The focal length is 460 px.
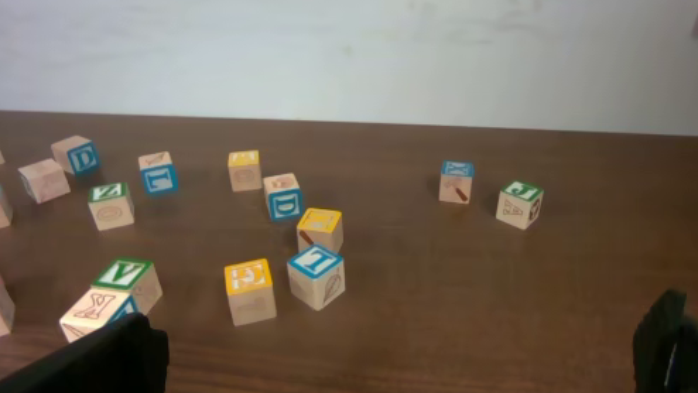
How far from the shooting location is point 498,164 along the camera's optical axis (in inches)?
20.96

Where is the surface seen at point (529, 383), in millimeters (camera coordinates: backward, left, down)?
(-283, -112, 117)

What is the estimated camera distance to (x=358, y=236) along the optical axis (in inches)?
16.47

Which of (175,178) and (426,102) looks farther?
(426,102)

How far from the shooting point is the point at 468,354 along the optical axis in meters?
0.30

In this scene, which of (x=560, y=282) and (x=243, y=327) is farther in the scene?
(x=560, y=282)

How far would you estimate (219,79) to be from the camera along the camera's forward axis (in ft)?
2.09

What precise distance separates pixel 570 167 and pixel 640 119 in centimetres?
16.8

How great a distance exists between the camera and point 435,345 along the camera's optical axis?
12.22 inches

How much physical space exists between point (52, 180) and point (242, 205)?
19.5 centimetres

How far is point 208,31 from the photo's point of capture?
0.60 metres

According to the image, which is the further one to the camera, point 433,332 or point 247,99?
point 247,99

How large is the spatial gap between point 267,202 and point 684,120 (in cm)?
56.1

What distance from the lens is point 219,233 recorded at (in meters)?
0.43

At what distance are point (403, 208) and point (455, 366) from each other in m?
0.19

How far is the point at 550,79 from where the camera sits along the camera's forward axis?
580mm

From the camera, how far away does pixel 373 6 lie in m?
0.56

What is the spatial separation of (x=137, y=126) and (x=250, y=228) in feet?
1.04

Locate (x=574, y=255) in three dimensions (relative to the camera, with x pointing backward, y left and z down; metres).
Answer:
(-0.389, -0.196, 0.051)

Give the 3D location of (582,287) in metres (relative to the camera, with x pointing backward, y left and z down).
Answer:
(-0.354, -0.185, 0.072)

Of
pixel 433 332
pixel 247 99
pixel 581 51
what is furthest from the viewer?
pixel 247 99

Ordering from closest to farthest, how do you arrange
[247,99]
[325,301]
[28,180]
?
[325,301] < [28,180] < [247,99]

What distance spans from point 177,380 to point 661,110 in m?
0.64
